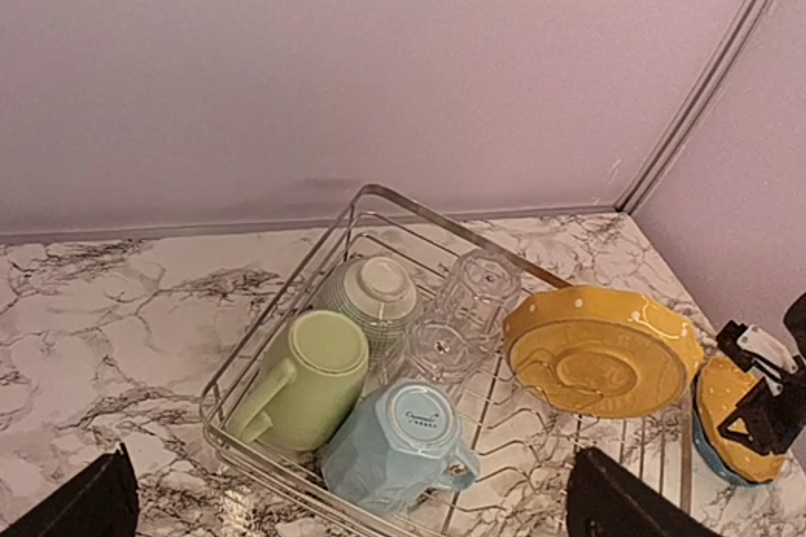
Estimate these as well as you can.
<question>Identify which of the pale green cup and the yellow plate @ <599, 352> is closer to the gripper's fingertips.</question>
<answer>the pale green cup</answer>
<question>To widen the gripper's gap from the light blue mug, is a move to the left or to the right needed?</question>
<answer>left</answer>
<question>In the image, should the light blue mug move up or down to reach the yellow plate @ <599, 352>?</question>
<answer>up</answer>
